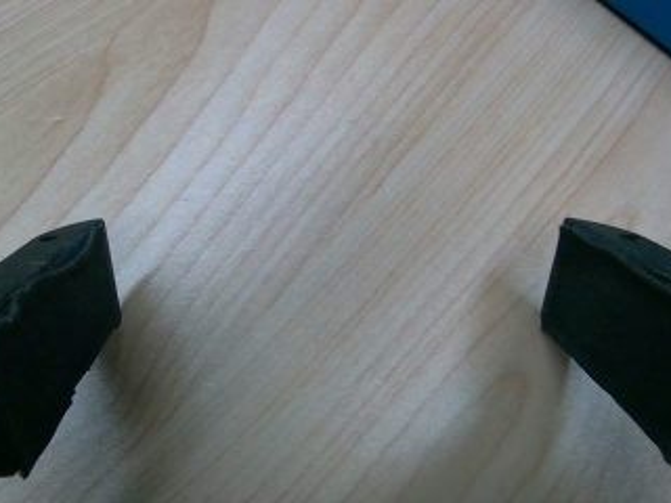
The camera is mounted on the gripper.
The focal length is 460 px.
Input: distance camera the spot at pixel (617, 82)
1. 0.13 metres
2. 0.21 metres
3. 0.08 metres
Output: 1
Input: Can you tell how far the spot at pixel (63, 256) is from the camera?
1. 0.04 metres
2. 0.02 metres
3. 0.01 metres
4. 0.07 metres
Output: 4
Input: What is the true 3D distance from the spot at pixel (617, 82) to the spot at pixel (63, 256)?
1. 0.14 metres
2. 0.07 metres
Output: 1
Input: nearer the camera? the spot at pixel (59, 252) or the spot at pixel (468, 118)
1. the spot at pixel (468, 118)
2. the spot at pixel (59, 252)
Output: 2
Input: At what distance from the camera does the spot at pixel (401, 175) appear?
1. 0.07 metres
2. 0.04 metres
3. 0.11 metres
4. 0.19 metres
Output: 3
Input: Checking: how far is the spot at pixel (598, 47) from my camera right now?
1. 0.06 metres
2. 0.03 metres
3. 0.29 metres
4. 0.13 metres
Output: 4
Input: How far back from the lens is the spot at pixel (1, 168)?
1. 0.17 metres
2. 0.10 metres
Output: 2
